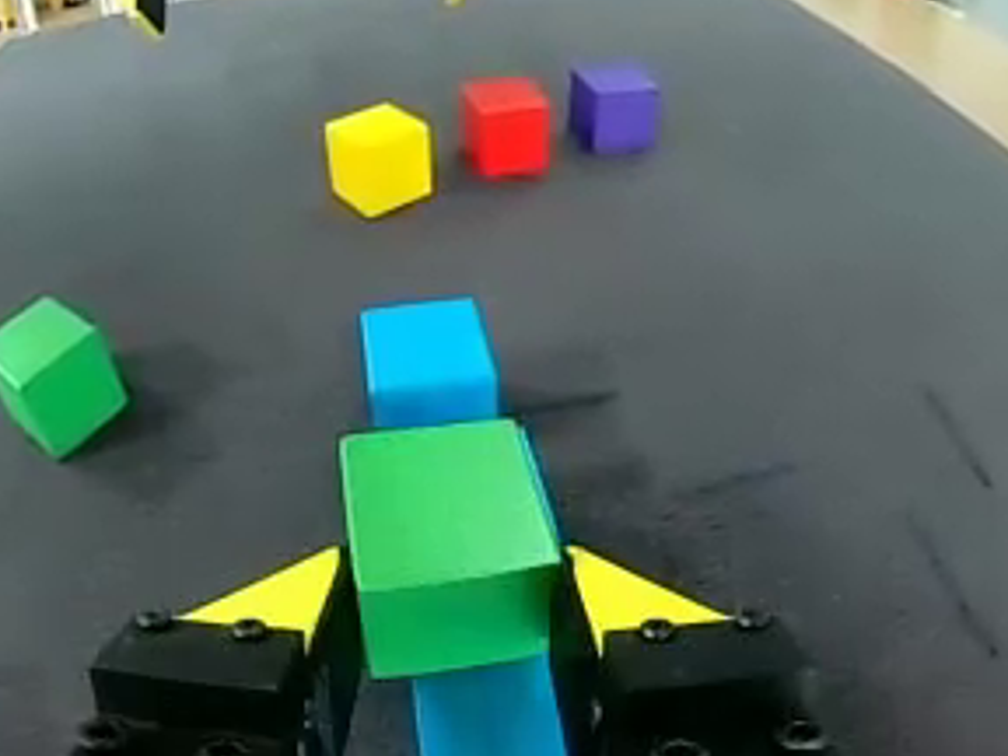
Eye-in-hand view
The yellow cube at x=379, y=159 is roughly 0.041 metres across.
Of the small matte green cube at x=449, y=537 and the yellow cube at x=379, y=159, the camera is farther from the yellow cube.
